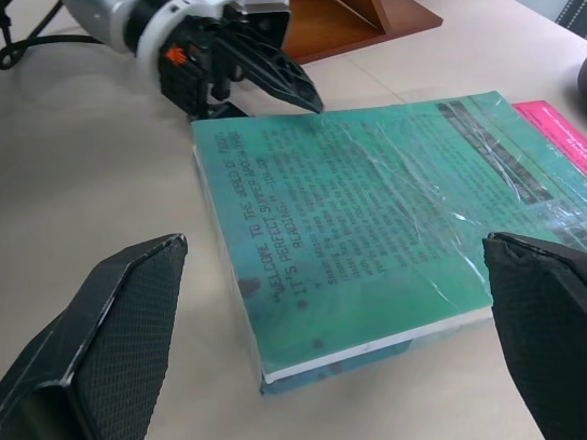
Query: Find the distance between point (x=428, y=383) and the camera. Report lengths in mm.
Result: Around 219 mm.
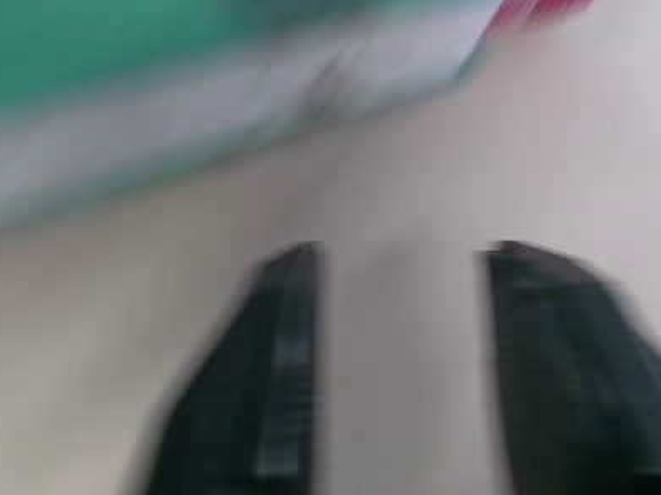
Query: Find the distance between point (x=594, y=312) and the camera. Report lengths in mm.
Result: Around 71 mm.
